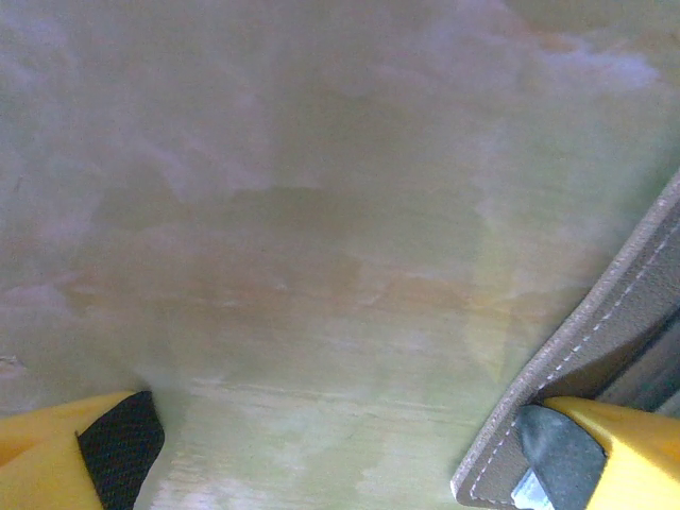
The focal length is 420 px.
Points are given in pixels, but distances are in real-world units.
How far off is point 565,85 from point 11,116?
0.270ft

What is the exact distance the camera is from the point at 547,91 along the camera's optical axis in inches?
2.39

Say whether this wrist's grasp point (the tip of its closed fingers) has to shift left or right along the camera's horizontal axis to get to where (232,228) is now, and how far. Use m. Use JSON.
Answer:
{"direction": "left", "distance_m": 0.019}

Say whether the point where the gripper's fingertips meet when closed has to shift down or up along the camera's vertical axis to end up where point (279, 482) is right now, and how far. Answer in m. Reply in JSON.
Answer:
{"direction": "down", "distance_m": 0.027}

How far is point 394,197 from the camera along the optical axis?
6.8 cm

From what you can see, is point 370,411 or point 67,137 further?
point 370,411

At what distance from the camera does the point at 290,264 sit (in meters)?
0.07

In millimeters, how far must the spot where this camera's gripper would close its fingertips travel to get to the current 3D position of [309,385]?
11

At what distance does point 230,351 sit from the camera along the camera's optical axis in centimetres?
8.3

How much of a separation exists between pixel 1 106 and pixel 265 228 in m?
0.04

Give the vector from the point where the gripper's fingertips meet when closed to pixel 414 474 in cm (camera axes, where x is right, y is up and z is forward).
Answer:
(1.7, -2.4, 0.6)

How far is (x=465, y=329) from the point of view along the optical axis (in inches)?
3.18

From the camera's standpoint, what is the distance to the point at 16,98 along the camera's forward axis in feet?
0.20

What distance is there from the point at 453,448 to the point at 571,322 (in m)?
0.04

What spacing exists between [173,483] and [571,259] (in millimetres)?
104

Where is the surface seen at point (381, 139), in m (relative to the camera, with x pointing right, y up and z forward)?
(0.006, 0.018, 0.064)

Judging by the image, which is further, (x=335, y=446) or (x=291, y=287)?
(x=335, y=446)

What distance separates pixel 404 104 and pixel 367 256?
26mm

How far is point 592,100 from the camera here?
6.1 centimetres

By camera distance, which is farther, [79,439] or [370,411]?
[370,411]

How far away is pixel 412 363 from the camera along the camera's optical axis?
8.5 cm

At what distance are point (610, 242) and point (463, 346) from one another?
32 mm

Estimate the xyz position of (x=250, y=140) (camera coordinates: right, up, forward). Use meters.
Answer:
(-0.014, 0.017, 0.064)

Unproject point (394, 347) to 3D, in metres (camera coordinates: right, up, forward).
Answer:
(0.011, -0.019, 0.083)

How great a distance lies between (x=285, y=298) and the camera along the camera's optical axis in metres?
0.08
